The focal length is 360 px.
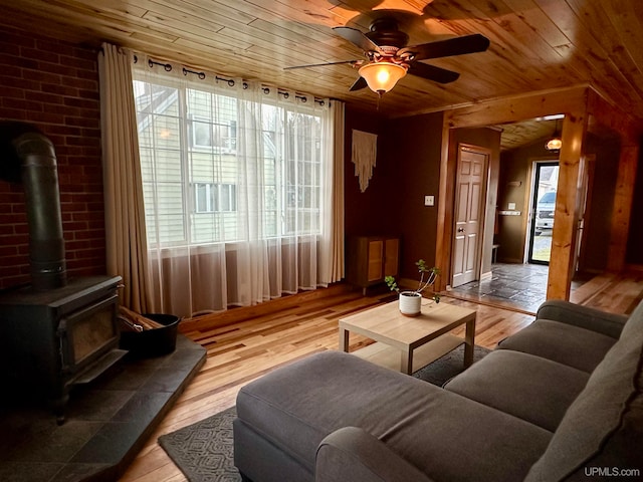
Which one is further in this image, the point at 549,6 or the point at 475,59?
the point at 475,59

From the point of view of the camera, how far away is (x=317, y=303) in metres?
4.43

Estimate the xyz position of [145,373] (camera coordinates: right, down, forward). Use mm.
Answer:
(-1213, 909, 2461)

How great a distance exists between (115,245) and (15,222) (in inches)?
24.9

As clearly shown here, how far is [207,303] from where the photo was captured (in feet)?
11.7

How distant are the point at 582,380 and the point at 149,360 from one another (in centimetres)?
267

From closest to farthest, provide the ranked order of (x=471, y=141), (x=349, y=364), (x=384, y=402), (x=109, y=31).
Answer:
(x=384, y=402) → (x=349, y=364) → (x=109, y=31) → (x=471, y=141)

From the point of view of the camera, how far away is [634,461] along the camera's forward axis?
0.61 meters

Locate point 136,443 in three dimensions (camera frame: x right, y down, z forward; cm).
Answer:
(-94, 102, 181)

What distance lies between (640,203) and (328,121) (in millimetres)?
5856

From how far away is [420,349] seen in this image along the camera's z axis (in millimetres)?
2660

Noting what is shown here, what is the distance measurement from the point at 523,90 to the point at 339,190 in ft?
7.47

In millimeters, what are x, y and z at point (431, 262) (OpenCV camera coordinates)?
(1508, 296, 4902)

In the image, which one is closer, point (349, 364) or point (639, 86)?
point (349, 364)

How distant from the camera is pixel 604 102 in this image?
13.2 feet

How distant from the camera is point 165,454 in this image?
1.85 metres

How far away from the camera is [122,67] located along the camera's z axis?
2799mm

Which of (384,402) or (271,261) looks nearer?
(384,402)

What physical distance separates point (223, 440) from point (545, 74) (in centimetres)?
390

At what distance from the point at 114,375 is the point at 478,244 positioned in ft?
16.8

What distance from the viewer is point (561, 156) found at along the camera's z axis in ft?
11.7

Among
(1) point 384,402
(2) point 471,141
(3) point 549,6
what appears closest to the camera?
(1) point 384,402

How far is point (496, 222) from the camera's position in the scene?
7781 mm
